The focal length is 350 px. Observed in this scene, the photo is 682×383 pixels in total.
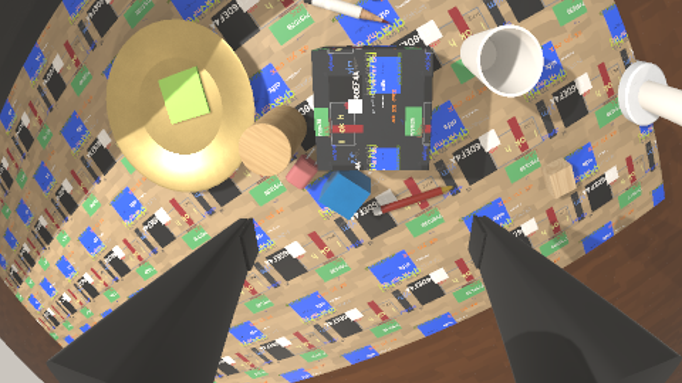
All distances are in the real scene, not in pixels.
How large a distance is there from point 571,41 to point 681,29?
3.864 feet

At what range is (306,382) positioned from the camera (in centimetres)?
170.5

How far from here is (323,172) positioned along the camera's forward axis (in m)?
0.45

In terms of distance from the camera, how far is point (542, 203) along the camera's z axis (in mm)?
442

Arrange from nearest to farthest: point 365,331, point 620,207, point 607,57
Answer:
point 607,57 < point 620,207 < point 365,331

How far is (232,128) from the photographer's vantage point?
42.1cm

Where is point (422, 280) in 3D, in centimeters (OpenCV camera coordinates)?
(12.2, 13.5, 51.2)

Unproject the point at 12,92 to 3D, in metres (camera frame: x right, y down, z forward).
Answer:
(-0.610, -0.168, 0.432)

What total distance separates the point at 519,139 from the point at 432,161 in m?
0.12

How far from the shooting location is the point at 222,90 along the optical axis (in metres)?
0.41

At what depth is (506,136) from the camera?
406 millimetres

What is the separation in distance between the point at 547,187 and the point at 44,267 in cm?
100.9

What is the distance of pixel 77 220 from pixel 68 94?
0.784 ft

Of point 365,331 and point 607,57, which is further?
point 365,331

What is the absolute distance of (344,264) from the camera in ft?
1.67

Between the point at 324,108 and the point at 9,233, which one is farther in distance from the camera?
the point at 9,233

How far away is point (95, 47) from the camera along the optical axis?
39.4cm
